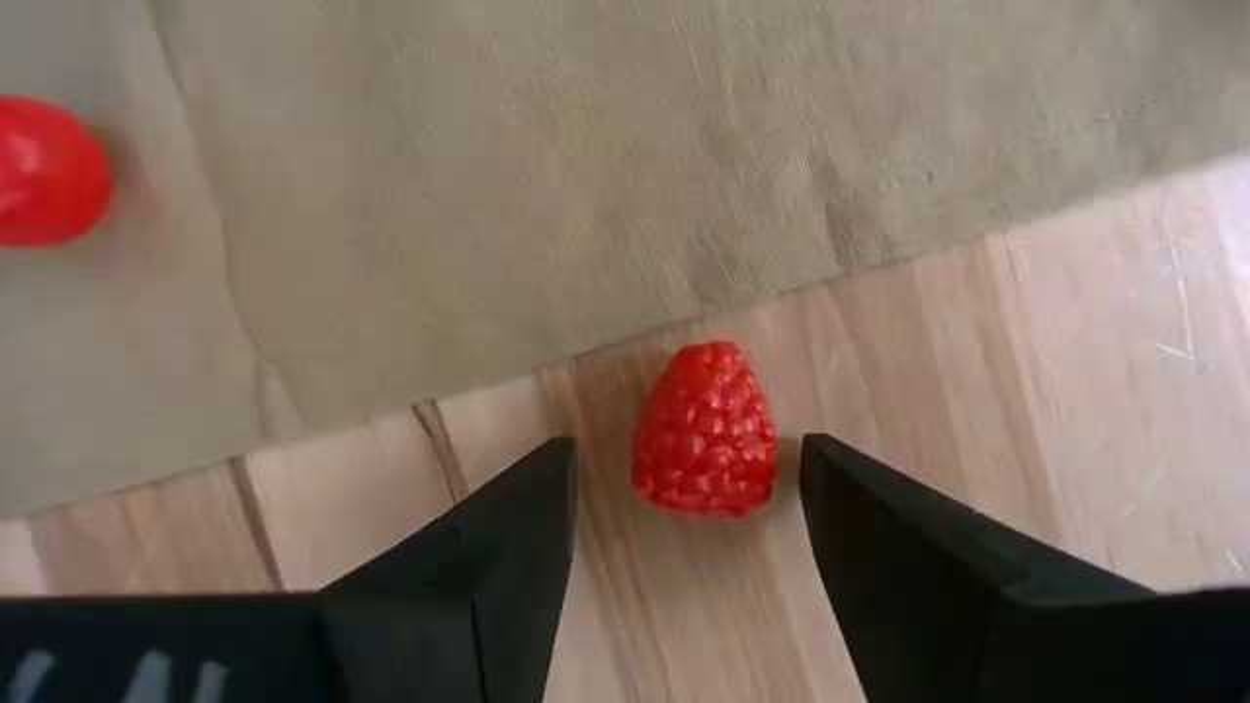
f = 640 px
Estimate how far from the lens the tan cloth at 586,176 is.
The z-distance from the camera to the tan cloth at 586,176 is 4.5 inches.
How far should the jaws open to grab the red raspberry at 708,430?
The breadth of the red raspberry at 708,430 is about 0.9 inches.
In three-dimensional space, how far apart are the red raspberry at 708,430 and the tan cloth at 586,176?
A string stretched from the red raspberry at 708,430 to the tan cloth at 586,176 would measure 2.0 inches.
How far off is the red raspberry at 708,430 from whoever took this picture?
In camera coordinates, the red raspberry at 708,430 has a depth of 3.9 inches.
